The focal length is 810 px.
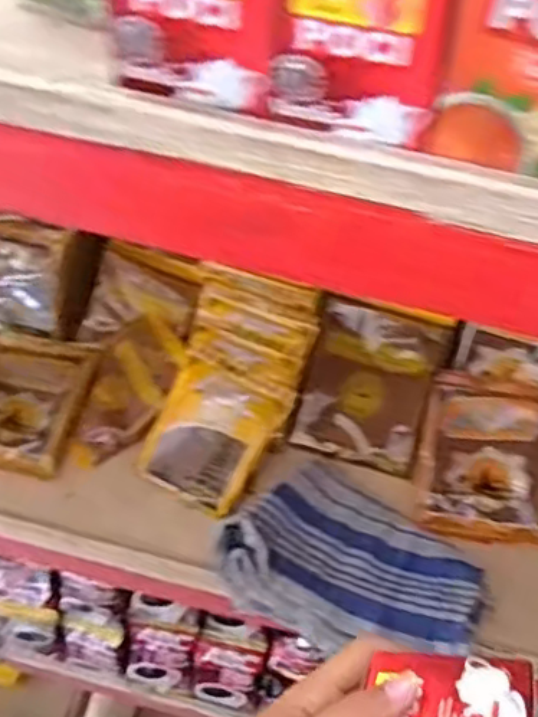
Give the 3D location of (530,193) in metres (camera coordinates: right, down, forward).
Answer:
(0.092, -0.057, 0.288)

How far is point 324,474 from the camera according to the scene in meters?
0.674

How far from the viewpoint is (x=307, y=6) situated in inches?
10.43

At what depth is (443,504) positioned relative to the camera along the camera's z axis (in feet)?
2.111

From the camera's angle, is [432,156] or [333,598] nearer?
[432,156]

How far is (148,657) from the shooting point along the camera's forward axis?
90.8cm

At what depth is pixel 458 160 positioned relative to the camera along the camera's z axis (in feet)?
0.954

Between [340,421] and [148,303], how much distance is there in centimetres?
19.8

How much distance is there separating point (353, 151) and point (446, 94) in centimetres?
4.0

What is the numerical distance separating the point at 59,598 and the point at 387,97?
74.8 centimetres

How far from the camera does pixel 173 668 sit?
0.919m

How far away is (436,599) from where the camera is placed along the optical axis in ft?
1.927

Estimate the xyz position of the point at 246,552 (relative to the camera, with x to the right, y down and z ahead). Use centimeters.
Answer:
(-1.6, 14.7, 60.5)

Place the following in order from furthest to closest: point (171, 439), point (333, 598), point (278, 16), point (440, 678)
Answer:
point (171, 439), point (333, 598), point (440, 678), point (278, 16)

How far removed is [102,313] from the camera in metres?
0.744

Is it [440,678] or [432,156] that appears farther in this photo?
[440,678]

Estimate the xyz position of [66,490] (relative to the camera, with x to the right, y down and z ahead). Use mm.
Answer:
(-169, 113, 691)

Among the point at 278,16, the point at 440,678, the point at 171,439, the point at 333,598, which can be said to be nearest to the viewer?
the point at 278,16

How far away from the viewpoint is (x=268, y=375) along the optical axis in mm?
669

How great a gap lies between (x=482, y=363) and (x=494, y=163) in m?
0.425

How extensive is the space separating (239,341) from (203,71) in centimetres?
39.4

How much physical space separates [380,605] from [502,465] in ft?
0.518

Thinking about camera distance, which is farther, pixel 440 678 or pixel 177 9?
pixel 440 678
